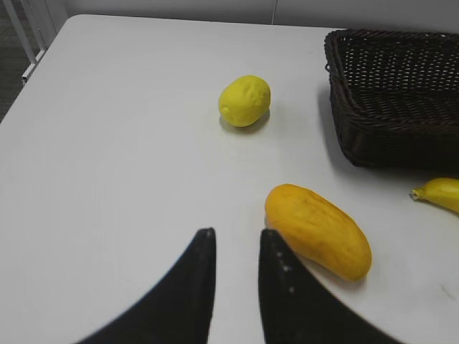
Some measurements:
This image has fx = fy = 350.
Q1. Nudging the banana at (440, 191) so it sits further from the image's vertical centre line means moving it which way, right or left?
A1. right

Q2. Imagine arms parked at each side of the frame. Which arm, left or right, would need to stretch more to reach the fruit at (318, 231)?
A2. left

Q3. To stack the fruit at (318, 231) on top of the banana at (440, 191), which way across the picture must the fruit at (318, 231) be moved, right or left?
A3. right

